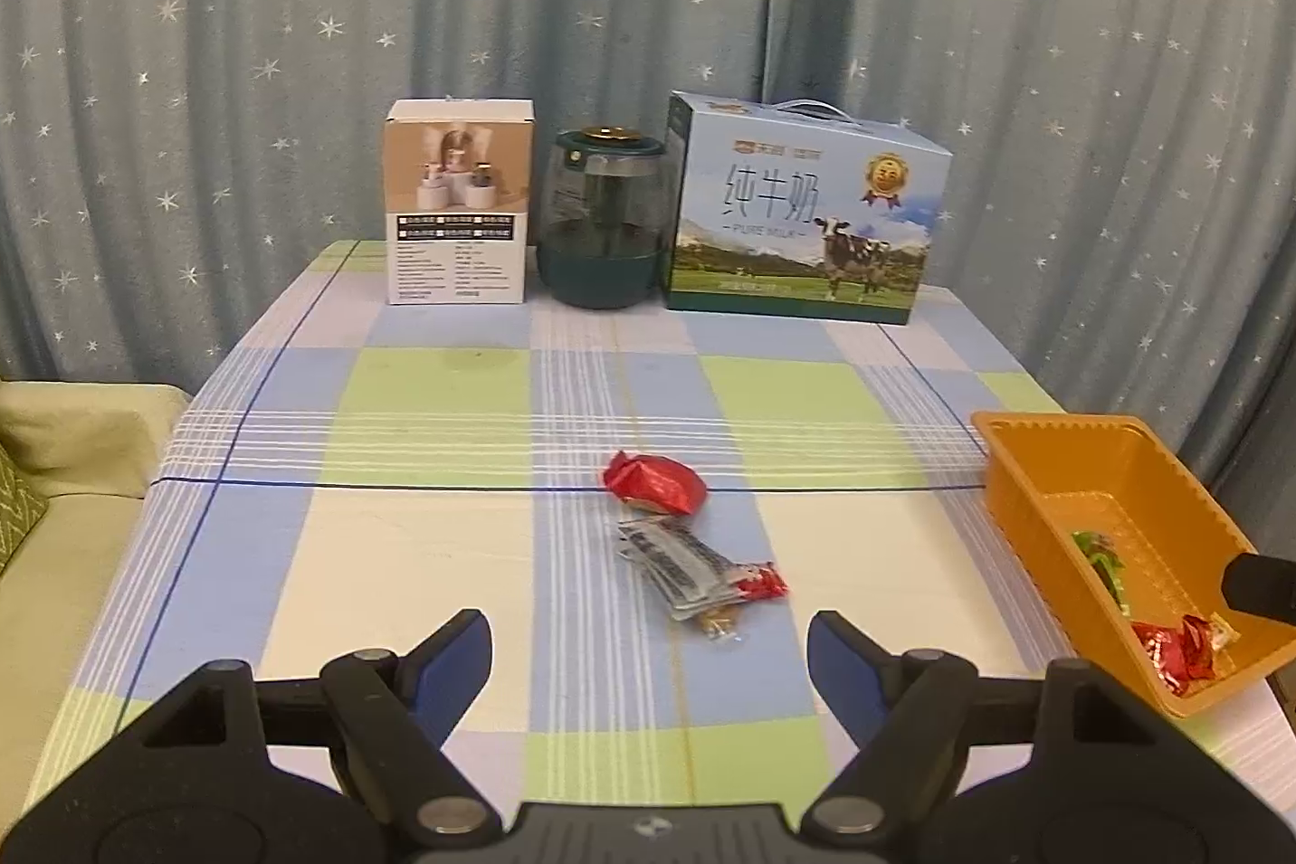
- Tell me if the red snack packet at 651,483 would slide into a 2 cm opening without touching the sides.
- no
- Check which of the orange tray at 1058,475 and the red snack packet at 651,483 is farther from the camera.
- the orange tray
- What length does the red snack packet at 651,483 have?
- 6 cm
